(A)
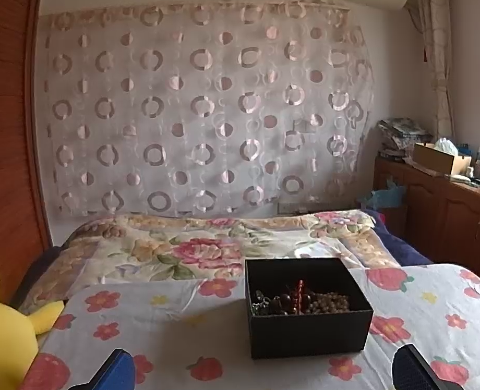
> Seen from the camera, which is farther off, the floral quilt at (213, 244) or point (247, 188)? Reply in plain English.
I'd go with point (247, 188).
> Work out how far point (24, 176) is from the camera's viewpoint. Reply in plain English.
Looks like 1.03 meters.
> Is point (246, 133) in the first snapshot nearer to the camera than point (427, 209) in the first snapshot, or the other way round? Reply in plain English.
I'd say point (427, 209) in the first snapshot.
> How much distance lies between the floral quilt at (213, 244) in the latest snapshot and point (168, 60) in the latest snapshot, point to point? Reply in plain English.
Best guess: 1.35 meters.
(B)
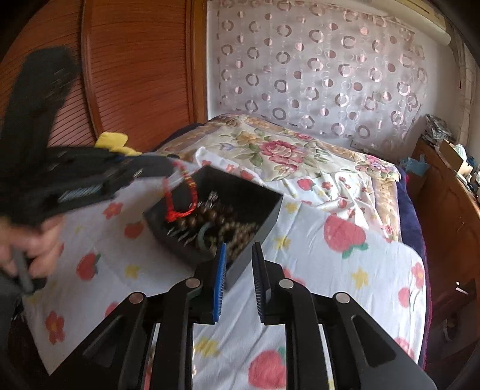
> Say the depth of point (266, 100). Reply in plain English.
Around 1.78 meters.
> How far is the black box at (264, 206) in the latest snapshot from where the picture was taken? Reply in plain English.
The depth is 0.24 meters.
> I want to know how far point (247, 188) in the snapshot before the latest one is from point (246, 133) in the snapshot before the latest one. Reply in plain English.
The distance is about 0.38 meters.
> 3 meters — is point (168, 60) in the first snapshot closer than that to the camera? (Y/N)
Y
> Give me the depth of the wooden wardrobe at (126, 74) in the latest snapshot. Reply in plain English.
Its depth is about 0.62 meters.
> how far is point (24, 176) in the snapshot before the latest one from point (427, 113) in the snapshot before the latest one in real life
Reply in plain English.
Best guess: 2.49 meters.
